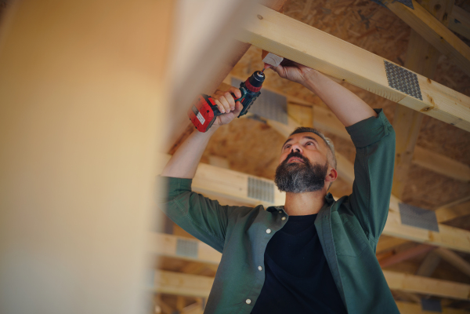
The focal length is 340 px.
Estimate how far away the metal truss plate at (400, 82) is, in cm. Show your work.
Edges: (384, 60), (422, 100)
Actual size ≈ 20.4 cm
Size in pixels = √((422 - 384)² + (100 - 60)²) = 55 px
Distance = focal length · actual size / size in pixels = 340 · 20.4 / 55 = 126.1 cm
